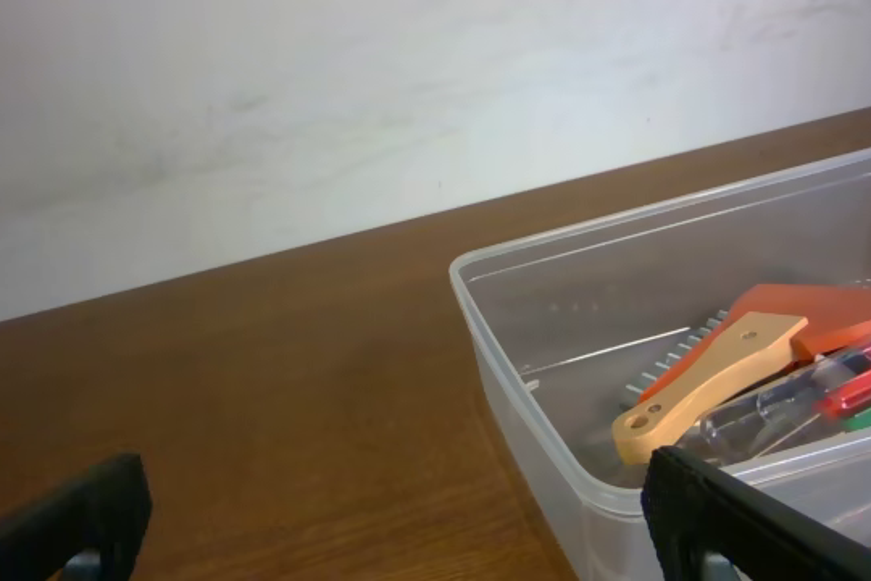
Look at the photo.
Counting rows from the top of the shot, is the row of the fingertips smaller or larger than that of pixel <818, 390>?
Larger

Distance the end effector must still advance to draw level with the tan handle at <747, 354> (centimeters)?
17.1 cm

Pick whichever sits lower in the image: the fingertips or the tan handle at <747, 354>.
The fingertips

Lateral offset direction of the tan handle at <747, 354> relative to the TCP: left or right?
Right

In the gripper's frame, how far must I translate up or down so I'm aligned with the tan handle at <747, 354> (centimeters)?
8.4 cm down

